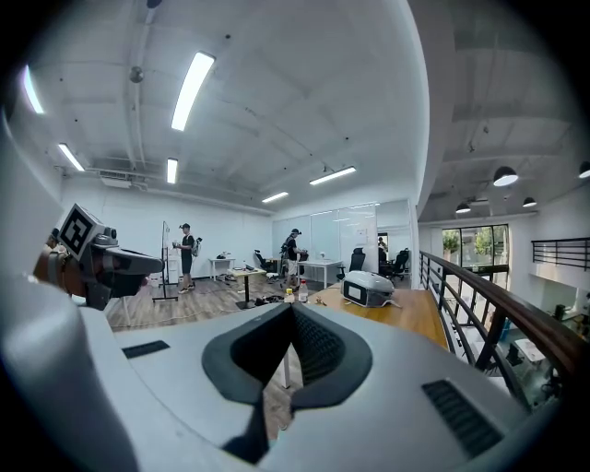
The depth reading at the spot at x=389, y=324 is 64 cm.
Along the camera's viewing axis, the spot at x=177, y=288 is 320 cm out.
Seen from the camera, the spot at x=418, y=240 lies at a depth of 286 cm.
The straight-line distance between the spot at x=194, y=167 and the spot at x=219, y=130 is 202 cm.
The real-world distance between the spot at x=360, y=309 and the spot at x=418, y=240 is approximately 333 cm.
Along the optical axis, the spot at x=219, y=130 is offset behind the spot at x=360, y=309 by 171 cm.
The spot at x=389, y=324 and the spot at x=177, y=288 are 480 cm apart.
